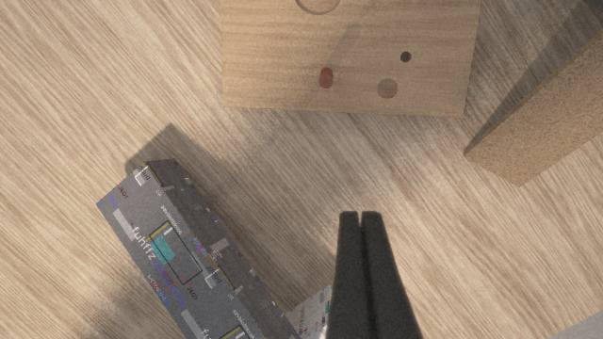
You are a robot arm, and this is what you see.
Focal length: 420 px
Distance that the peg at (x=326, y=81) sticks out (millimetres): 45
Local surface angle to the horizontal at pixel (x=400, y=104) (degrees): 0
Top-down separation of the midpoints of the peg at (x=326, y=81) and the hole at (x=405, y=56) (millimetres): 53
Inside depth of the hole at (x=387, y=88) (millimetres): 4
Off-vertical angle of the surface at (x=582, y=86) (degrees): 58
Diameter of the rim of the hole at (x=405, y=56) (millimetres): 7
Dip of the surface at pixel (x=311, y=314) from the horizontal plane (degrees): 90
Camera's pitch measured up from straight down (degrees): 19
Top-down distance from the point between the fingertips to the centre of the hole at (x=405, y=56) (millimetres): 50
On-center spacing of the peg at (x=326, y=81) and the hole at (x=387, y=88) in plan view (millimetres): 43
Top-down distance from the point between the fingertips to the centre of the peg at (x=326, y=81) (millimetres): 16
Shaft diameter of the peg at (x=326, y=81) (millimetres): 8
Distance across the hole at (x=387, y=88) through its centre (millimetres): 14
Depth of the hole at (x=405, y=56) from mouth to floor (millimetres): 8
